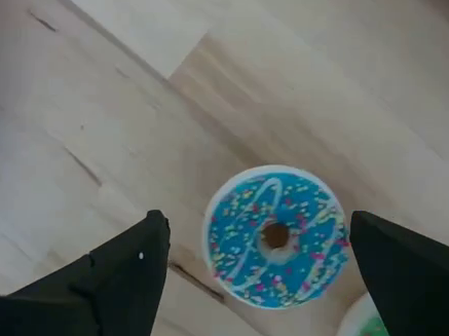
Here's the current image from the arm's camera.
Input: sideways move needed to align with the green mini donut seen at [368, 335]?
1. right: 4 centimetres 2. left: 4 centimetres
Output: 1.
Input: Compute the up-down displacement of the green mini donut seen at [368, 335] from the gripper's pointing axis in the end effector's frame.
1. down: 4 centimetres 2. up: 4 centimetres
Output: 1.
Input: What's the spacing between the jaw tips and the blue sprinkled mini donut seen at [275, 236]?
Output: 1 centimetre
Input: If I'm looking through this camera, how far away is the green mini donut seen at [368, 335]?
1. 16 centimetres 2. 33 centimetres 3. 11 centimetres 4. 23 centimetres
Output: 3.
